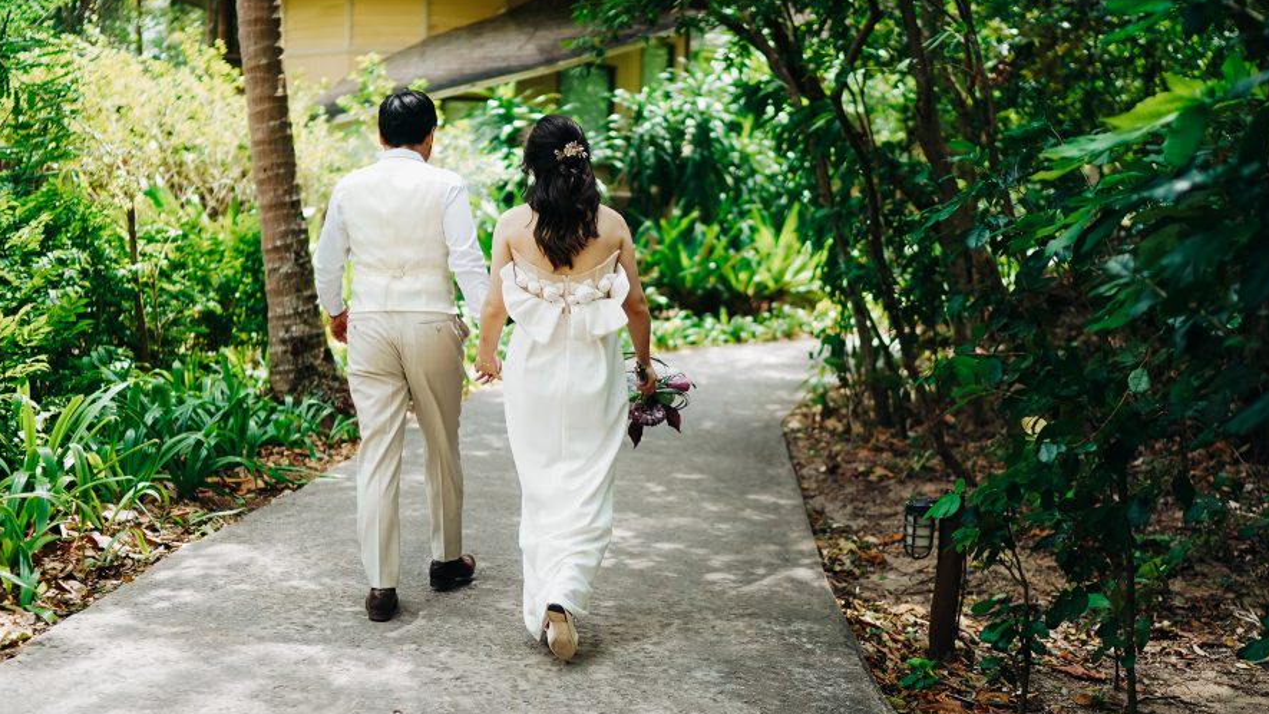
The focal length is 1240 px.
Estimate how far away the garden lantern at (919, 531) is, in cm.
509.8
